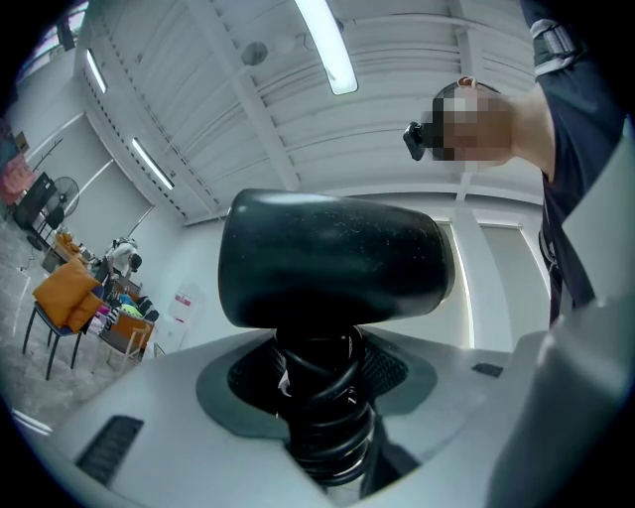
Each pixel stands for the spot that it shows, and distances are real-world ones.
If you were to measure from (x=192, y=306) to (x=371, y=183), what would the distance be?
256.9cm

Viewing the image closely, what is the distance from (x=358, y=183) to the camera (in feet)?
5.374

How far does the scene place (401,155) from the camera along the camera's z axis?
1280 millimetres

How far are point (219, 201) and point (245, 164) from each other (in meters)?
1.278

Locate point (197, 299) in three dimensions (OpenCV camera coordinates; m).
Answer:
(-1.460, 0.558, 1.520)

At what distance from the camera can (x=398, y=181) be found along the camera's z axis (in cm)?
144.2

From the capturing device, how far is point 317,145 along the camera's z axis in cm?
144.8

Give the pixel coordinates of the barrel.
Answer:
(332, 261)

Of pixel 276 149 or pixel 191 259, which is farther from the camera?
pixel 191 259

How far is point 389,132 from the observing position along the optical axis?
3.732 feet

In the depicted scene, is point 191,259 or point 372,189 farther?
point 191,259

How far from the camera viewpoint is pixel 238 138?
4.948 feet

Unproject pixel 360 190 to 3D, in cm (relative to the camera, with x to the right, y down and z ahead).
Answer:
(49.4, -71.0, 158.0)

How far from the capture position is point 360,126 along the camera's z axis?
1.177m

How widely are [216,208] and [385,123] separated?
10.501 ft

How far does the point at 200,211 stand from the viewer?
3075mm

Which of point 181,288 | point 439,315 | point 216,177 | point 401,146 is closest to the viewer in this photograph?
point 439,315

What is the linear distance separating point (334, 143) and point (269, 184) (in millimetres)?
1121
